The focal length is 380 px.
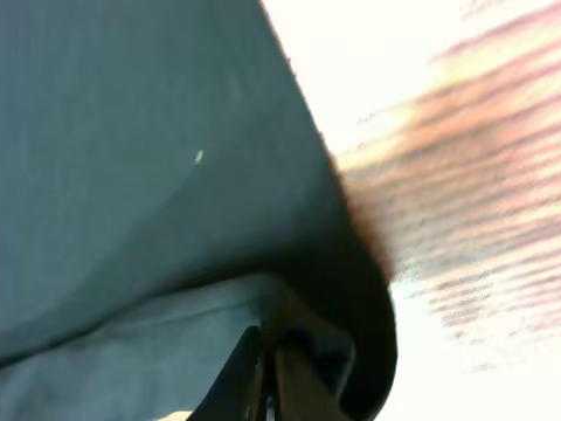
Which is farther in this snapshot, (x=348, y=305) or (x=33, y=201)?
(x=33, y=201)

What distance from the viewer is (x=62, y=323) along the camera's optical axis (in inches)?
8.34

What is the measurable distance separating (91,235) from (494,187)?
17.8cm

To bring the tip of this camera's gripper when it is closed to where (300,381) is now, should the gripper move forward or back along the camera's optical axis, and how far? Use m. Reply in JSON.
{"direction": "back", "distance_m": 0.030}

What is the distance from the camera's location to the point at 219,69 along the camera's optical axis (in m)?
0.144

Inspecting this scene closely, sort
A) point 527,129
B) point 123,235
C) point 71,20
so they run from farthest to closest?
point 123,235
point 71,20
point 527,129

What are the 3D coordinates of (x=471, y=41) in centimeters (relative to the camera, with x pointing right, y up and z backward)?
(6.2, 5.5, -12.3)

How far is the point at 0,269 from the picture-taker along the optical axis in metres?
0.210

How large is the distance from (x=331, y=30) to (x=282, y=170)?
53 mm

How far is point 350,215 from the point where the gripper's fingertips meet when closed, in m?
0.072

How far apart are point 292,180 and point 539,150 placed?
0.085 metres

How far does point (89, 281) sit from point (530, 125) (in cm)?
20.5

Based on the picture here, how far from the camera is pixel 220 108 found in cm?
14.9

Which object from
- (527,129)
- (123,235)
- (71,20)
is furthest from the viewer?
(123,235)

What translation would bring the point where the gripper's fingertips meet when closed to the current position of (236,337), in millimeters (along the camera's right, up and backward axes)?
(-18, -25, -83)

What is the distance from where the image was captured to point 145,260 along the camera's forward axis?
0.181 m

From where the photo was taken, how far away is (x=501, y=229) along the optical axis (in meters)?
0.139

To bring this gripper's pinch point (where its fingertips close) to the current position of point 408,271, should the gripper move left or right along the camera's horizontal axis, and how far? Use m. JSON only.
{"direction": "right", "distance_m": 0.054}

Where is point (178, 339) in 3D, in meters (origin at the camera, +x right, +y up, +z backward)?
(-0.051, -0.065, -0.188)

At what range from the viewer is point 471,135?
0.132m

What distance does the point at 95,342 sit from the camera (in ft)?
0.680

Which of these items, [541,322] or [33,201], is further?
[33,201]

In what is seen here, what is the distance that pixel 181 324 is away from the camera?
7.31 inches

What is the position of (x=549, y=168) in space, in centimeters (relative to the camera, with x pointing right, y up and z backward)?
(9.1, 1.4, -12.9)

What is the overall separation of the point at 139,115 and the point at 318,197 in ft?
0.271
